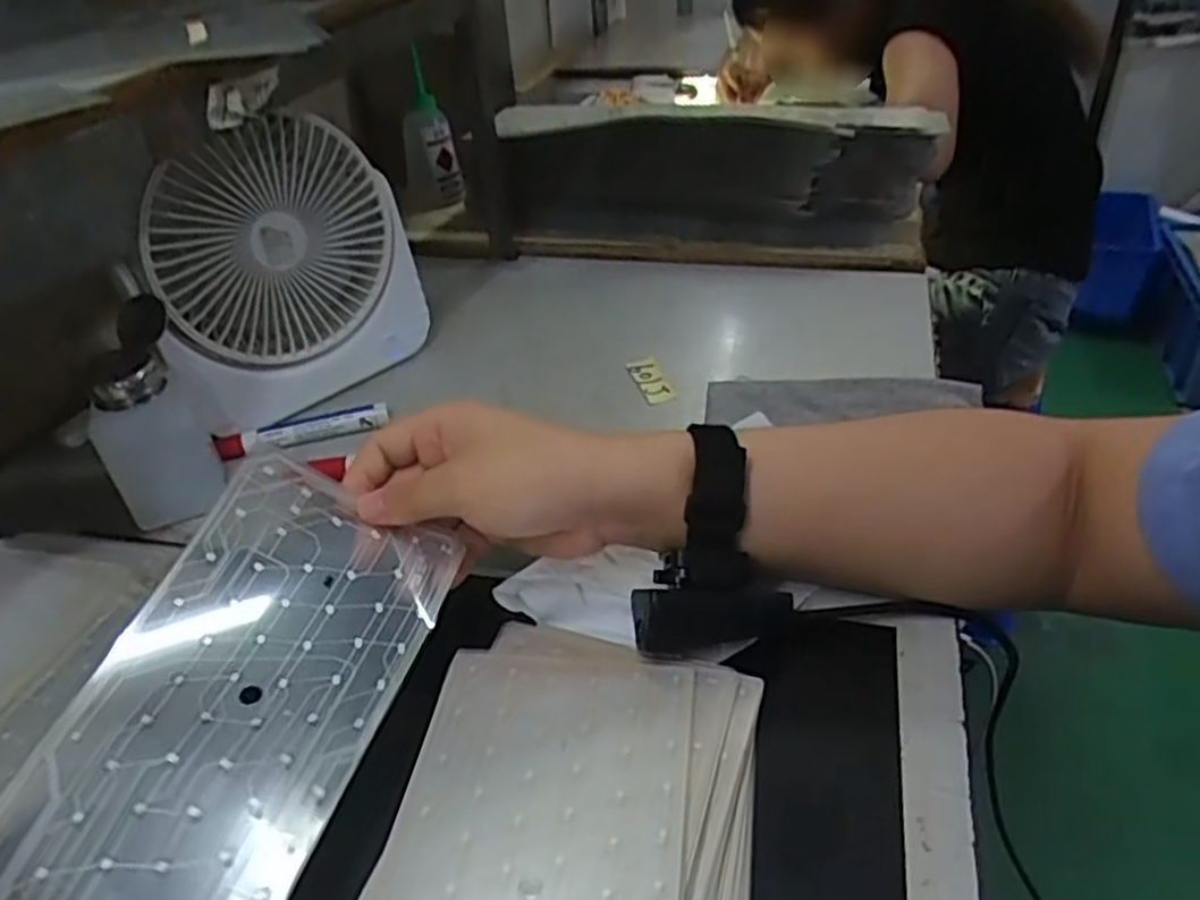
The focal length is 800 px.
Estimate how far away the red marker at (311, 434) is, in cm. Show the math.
Edge pixels: (214, 449), (389, 414)
True size across the view ≈ 12.1 cm
Size in pixels = sqrt((389 - 214)^2 + (449 - 414)^2) = 178 px
Depth = focal length * true size / size in pixels = 800 * 12.1 / 178 = 54.4 cm
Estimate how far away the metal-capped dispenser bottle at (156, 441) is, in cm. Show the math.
Edge pixels: (135, 404), (188, 520)
True size across the view ≈ 7.7 cm
Size in pixels = sqrt((188 - 135)^2 + (520 - 404)^2) = 128 px
Depth = focal length * true size / size in pixels = 800 * 7.7 / 128 = 48.1 cm
